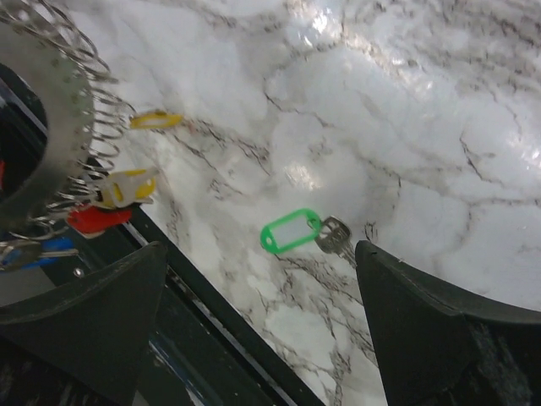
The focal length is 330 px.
A caption banner slides in from one edge of the photo. From which edge, top or bottom, must it come to cover the yellow key tag located at x=158, y=118 before the green tag located at x=310, y=217? -> top
Does moving the green tag located at x=310, y=217 rightward, as the camera sees it, eat into the gap between it and the yellow key tag located at x=158, y=118? -> no
Would a rightward swipe starting at the yellow key tag located at x=158, y=118, as seen by the camera, head toward the green tag located at x=310, y=217? -> yes
If you swept your eyes up from the bottom edge of the picture, which of the green tag located at x=310, y=217 or the yellow key tag located at x=158, y=118 would you come to first? -> the green tag
